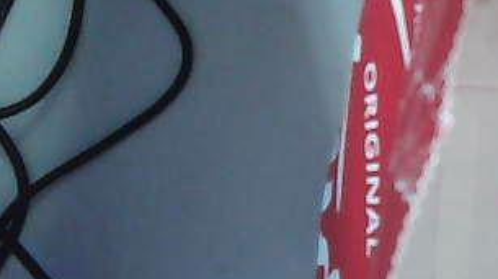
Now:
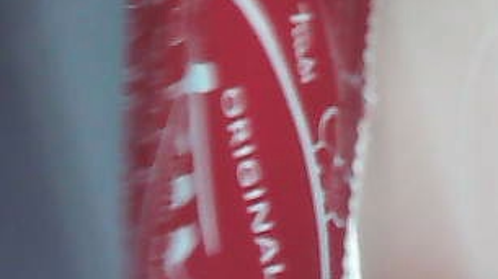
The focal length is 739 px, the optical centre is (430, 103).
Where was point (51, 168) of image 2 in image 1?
[322, 97]
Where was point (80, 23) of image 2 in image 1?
out of view
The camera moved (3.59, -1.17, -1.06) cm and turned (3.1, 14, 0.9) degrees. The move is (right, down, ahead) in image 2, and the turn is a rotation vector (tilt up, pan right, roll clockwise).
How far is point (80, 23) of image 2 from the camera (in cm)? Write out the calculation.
In image 1: out of view, so can't triangulate
Depth by eye ≈ 33.7 cm
